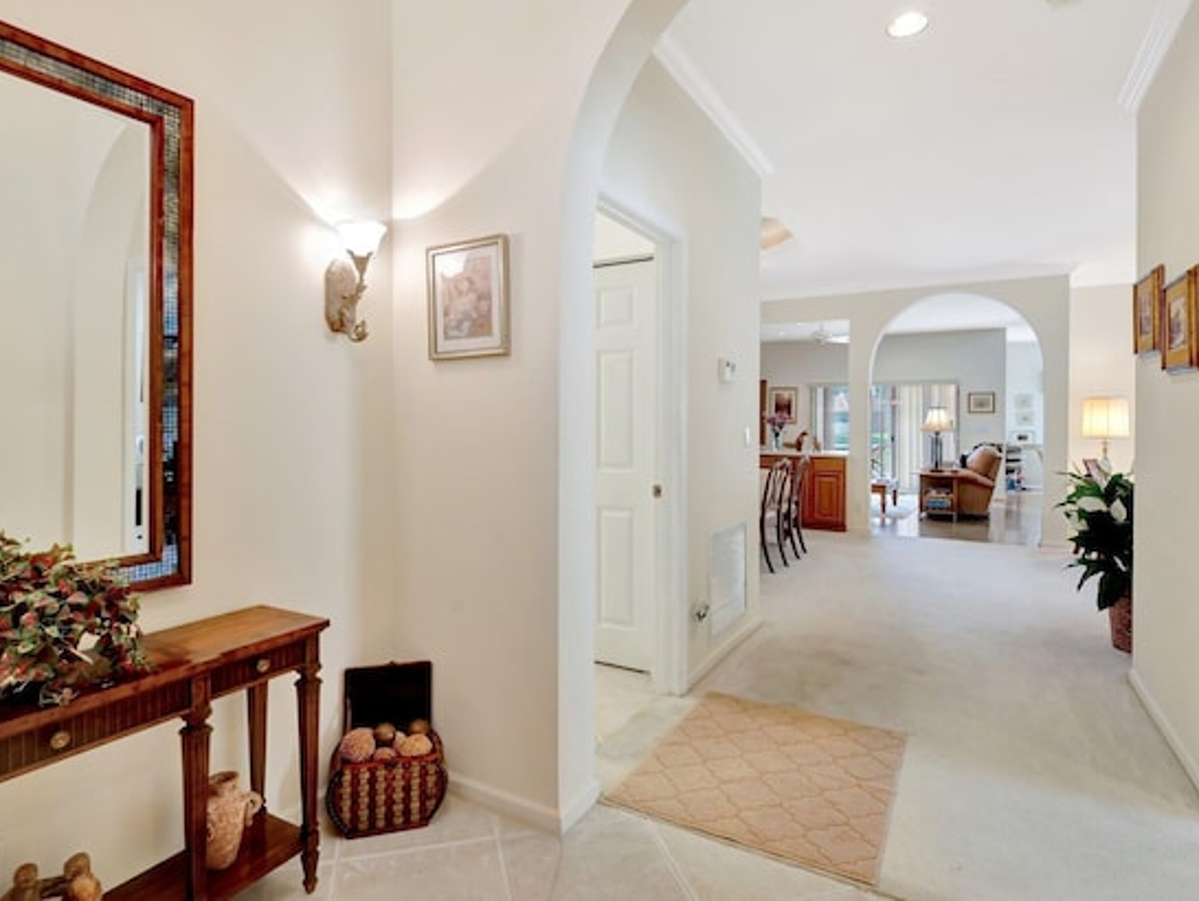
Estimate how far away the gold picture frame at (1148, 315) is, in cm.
282.0
